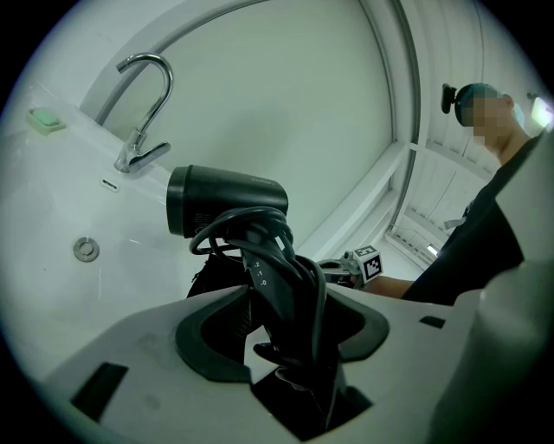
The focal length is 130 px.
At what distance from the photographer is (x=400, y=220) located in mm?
2388

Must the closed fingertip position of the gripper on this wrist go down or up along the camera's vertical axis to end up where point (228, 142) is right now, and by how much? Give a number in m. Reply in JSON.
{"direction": "up", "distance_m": 0.390}

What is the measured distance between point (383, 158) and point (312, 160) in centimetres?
106.7

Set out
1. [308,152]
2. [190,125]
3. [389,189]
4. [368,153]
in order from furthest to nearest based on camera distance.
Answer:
[389,189]
[368,153]
[308,152]
[190,125]

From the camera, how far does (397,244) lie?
274.5 cm

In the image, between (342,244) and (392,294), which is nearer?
(392,294)

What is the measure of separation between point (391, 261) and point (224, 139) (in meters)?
4.306

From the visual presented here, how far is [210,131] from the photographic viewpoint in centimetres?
42.7

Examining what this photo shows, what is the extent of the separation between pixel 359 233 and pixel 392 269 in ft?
7.431

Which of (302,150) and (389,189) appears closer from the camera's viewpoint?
(302,150)

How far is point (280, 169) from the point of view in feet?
2.296

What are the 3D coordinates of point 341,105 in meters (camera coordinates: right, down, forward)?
(0.398, -0.735, 0.618)

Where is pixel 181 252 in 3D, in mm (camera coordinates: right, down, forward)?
(-257, 83, 294)

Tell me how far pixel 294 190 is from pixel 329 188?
0.362m

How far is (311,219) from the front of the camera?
1131mm

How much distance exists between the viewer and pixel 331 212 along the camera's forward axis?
1.241 m

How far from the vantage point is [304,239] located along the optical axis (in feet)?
4.133

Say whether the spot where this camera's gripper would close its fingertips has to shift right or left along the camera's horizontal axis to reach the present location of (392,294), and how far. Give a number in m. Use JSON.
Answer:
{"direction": "right", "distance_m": 0.308}

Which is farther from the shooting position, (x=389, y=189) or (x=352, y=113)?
(x=389, y=189)

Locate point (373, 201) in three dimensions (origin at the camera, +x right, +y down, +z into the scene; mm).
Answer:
(1435, -298, 1713)

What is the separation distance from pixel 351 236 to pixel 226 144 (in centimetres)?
206.6

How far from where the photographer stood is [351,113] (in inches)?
26.99

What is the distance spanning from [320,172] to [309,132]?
11.64 inches

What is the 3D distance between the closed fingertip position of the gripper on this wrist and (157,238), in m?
0.342

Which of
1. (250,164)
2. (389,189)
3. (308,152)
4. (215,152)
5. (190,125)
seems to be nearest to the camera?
(190,125)

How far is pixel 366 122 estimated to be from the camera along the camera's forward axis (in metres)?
0.795

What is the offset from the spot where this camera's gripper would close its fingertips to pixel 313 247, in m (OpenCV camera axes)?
(0.328, 0.198, 1.099)
